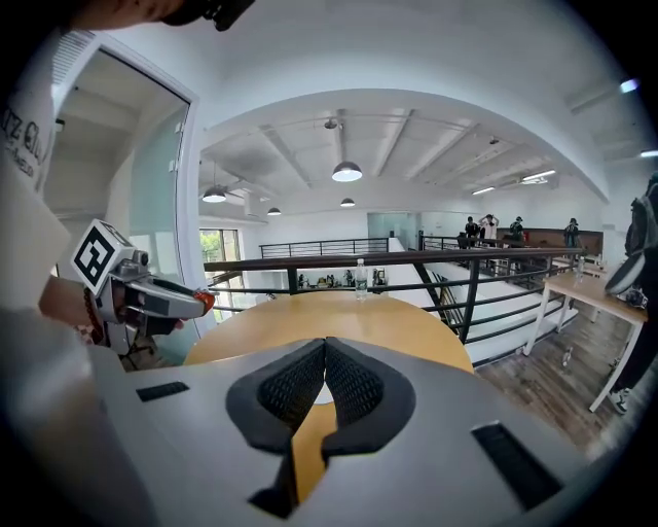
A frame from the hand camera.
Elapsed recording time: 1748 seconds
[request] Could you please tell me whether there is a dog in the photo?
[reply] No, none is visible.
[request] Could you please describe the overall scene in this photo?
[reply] The view looks past a pair of dark gripper jaws towards a rounded wooden table with a clear bottle on it, on an upper level beside a dark railing. Another hand-held device with a marker cube is visible on the left, and a second table and a partly visible person are on the right. Beyond the railing is a bright white interior with hanging lamps and several people in the distance.
[request] which one closer to camera, the spot at pixel (381, 303) or the spot at pixel (356, 259)? Answer in a sentence.
[reply] When the spot at pixel (381, 303) and the spot at pixel (356, 259) are compared by distance to the camera, the closer is the spot at pixel (381, 303).
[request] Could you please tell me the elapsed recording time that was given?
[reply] The elapsed recording time given is 1748 seconds.
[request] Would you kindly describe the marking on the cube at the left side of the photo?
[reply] It has a black and white square pattern, like a fiducial marker.
[request] Tell me the distance between the camera and the point at pixel (324, 395). Report lengths in m. Answer in a sentence.
[reply] The point at pixel (324, 395) lies at roughly 0.30 metres from the camera.
[request] Any idea how far the spot at pixel (269, 313) is from the point at pixel (324, 395)? Report lengths in m. Answer in a sentence.
[reply] The Euclidean distance from the spot at pixel (269, 313) to the point at pixel (324, 395) measures 0.54 metres.
[request] Find the distance between the spot at pixel (320, 277) and the camera. Report lengths in m. Answer in a sentence.
[reply] The distance between the camera and the spot at pixel (320, 277) comes out to 5.64 metres.
